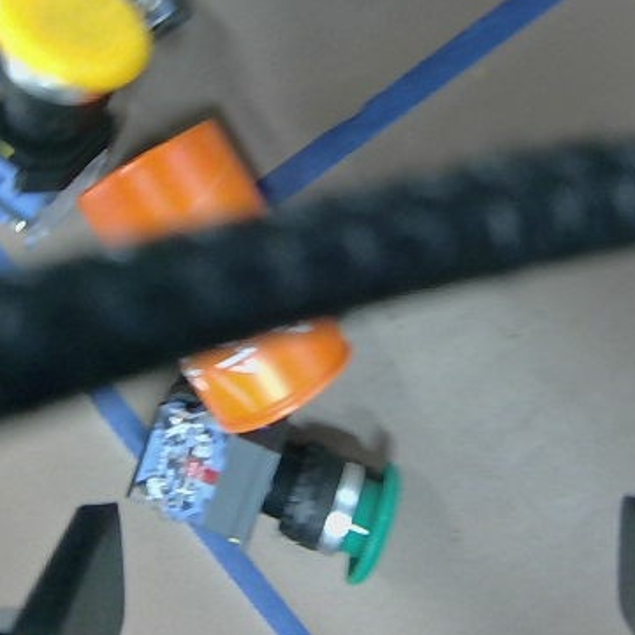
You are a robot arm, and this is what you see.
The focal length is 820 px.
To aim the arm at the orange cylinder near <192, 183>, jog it 4 cm left and 6 cm up.
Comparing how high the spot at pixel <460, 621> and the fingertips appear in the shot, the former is lower.
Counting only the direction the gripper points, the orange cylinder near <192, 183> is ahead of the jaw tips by 7 cm.
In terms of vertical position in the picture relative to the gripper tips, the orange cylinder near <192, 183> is further up.
